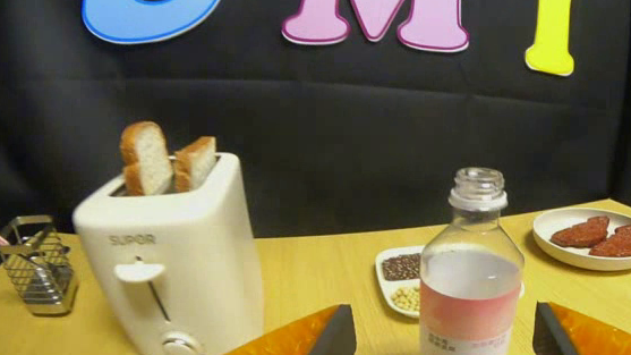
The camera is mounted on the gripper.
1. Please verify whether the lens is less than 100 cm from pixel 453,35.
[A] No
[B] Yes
B
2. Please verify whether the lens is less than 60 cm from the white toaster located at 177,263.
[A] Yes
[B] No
A
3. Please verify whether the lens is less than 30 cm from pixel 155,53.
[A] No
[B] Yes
A
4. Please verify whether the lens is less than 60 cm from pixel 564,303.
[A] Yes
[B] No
A
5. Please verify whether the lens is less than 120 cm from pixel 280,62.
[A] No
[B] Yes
B
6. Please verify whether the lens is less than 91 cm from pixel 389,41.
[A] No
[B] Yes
B
